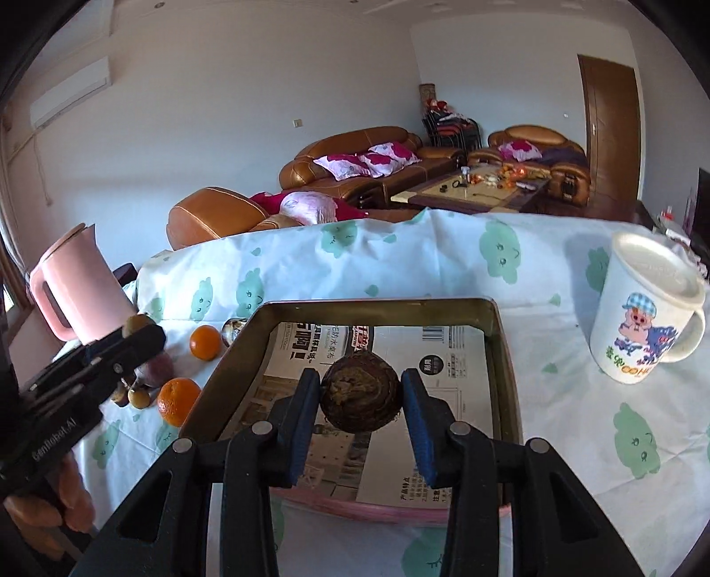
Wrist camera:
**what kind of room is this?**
A living room

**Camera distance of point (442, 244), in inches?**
About 10.2 in

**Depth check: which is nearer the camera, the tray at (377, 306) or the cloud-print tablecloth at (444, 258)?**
The tray

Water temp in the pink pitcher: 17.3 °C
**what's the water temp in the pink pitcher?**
17.3 °C

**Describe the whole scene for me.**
A black gripper reaches over a table with a white and green patterned cloth, where a newspaper-lined tray sits among orange fruits, a pink pitcher and a white mug with a cartoon on it. A second gripper and part of a hand show at the left. Behind the table is a living room with brown sofas, pink and white cushions, a low table and a wooden door.

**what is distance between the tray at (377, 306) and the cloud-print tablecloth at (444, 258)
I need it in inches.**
About 3.6 in

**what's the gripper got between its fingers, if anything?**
A round, dark brown, wrinkled object

